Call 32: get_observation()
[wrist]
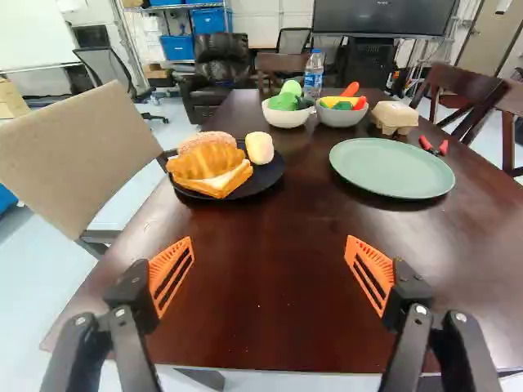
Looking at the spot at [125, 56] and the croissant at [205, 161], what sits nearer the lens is the croissant at [205, 161].
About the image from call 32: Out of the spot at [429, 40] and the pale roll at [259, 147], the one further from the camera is the spot at [429, 40].
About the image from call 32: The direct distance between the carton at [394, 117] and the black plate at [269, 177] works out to 44.1 cm.
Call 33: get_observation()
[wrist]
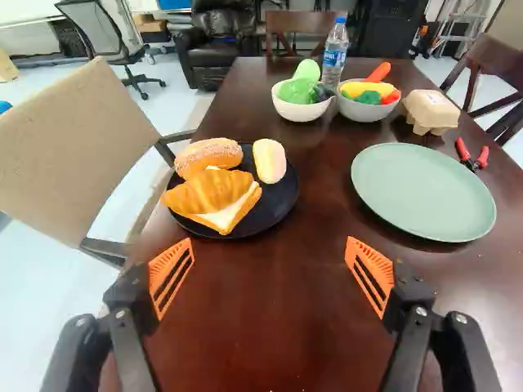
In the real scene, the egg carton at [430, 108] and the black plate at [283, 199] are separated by 44.2 cm, point to point.
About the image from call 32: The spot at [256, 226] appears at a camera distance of 32.3 cm.
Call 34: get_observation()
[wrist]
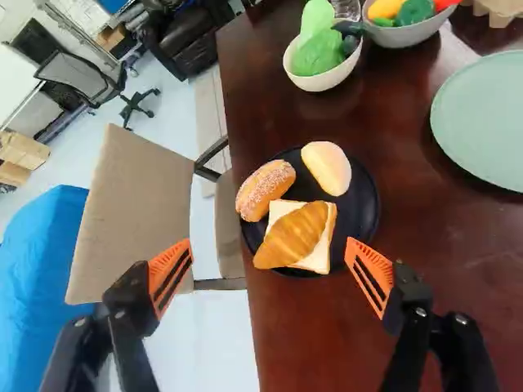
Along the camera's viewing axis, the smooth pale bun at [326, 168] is 31.7 cm out.
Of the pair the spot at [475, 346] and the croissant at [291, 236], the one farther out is the croissant at [291, 236].
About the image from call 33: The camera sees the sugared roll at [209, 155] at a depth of 37.2 cm.
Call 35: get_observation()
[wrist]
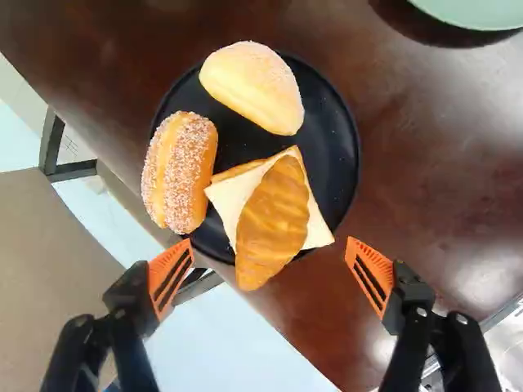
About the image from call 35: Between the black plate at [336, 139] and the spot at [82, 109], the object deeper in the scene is the spot at [82, 109].
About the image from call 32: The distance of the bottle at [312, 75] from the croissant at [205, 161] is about 56.7 cm.
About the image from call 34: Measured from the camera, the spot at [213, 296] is 116.5 cm away.
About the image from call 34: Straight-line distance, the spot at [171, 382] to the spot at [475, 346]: 152.9 cm.
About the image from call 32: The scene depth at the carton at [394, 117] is 56.5 cm.
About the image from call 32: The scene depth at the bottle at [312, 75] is 67.5 cm.
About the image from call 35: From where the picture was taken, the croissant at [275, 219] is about 16.9 cm away.
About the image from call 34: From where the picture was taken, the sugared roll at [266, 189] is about 34.8 cm away.
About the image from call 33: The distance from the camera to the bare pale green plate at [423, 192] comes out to 37.3 cm.
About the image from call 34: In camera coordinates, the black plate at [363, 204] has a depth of 32.0 cm.
